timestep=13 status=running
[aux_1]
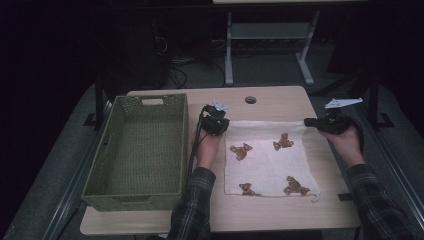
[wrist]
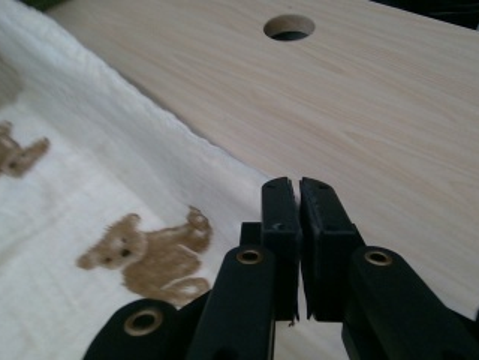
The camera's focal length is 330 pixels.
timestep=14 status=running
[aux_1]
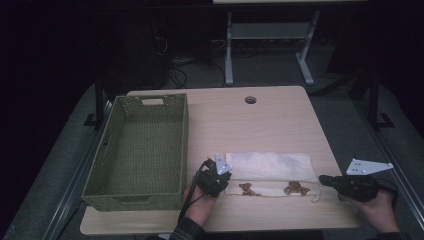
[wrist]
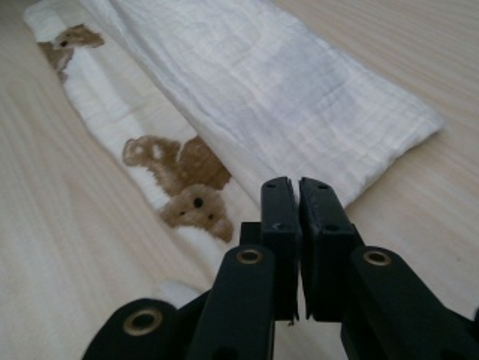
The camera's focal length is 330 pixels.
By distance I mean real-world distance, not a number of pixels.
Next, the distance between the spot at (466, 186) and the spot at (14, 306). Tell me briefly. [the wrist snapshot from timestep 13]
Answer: My estimate is 10.4 in.
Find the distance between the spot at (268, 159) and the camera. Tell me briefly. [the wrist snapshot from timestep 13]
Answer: Looks like 8.6 in.
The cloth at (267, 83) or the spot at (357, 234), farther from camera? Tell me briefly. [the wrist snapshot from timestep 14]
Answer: The cloth at (267, 83) is deeper.
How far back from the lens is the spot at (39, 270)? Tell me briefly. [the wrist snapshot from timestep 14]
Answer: The camera is 5.9 in from the spot at (39, 270).
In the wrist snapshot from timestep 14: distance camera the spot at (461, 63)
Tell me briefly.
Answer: Roughly 7.9 in.
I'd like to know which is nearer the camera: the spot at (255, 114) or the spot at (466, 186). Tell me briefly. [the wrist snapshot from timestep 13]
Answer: The spot at (466, 186), it seems.
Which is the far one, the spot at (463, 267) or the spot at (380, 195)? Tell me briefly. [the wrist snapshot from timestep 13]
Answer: The farther one is the spot at (380, 195).
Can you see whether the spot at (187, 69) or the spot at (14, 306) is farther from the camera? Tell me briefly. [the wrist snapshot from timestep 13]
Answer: Farther: the spot at (187, 69)
